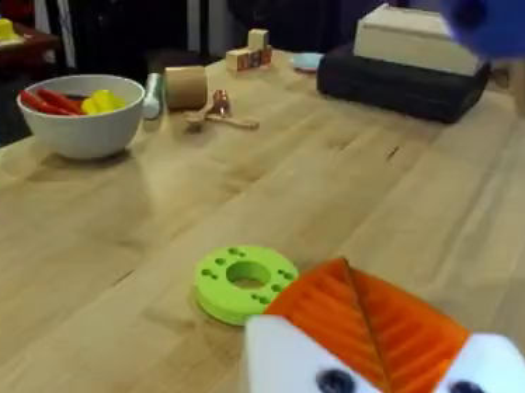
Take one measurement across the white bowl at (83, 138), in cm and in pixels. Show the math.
Physical size ≈ 13.5 cm
Edges: (24, 117), (141, 117)
Apparent size = 141 - 24 = 117 px
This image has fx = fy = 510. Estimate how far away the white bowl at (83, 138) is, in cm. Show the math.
Distance = focal length · physical size / apparent size = 510 · 13.5 / 117 = 58.8 cm
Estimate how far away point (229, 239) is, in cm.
50.6
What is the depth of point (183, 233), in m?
0.513
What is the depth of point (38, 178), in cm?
60.5
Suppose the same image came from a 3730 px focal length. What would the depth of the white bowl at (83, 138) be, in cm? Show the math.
Distance = focal length · physical size / apparent size = 3730 · 13.5 / 117 = 430.4 cm
